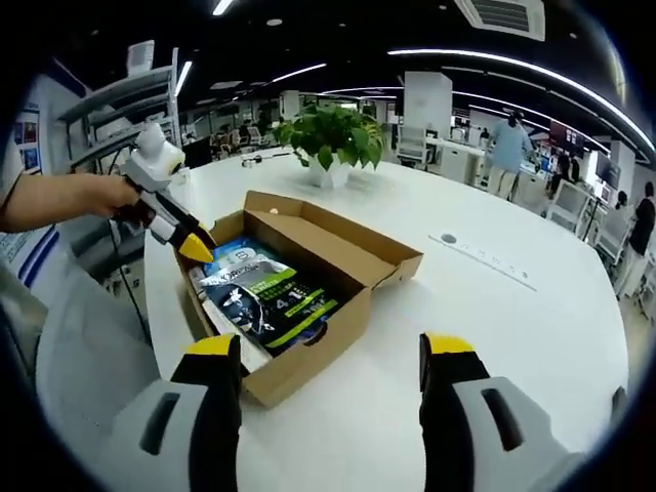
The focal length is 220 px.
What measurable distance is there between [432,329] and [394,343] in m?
0.062

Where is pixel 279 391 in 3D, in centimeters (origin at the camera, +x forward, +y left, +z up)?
(16.9, 4.8, -14.4)

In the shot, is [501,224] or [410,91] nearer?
[501,224]

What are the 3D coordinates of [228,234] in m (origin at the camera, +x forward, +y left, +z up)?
(0.379, 0.191, 0.015)

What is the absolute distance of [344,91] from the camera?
212.04 inches

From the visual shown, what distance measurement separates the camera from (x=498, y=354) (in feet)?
0.664

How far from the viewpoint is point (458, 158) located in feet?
7.984

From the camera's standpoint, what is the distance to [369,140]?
62.0 cm

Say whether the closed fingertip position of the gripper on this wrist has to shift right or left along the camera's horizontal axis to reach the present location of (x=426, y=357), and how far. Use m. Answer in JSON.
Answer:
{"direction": "right", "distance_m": 0.033}

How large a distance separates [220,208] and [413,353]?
65.5cm

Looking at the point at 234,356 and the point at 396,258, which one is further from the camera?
the point at 396,258

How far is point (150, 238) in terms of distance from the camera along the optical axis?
0.487 metres

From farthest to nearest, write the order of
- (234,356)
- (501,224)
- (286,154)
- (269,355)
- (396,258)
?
(286,154), (501,224), (396,258), (269,355), (234,356)

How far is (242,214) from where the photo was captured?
1.274ft

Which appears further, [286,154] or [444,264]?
[286,154]

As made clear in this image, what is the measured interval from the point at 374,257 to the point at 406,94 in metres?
5.854

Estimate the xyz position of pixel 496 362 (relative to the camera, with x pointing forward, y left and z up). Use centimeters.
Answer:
(19.3, -22.8, -16.4)

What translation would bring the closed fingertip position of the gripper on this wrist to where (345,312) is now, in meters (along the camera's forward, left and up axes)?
(0.068, -0.005, -0.010)

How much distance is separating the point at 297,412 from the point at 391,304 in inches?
7.88

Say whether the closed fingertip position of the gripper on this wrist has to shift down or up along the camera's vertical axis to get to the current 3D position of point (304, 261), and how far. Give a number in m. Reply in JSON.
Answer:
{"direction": "up", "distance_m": 0.029}

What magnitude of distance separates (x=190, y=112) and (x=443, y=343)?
23.061ft

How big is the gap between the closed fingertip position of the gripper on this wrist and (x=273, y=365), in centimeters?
7.2

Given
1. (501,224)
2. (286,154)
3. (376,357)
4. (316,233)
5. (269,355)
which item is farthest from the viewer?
(286,154)

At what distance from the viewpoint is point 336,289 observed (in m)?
0.251

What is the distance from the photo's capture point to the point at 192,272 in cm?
32.1

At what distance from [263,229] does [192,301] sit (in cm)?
18.0

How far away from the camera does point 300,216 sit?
0.499 m
